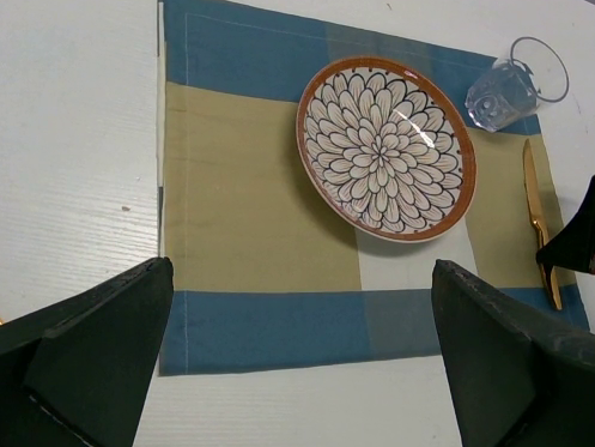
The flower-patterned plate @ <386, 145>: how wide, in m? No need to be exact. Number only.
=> 0.20
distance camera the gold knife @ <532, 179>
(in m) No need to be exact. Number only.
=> 0.58
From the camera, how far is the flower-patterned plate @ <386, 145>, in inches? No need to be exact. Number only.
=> 20
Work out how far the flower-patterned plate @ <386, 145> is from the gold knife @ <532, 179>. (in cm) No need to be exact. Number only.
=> 21
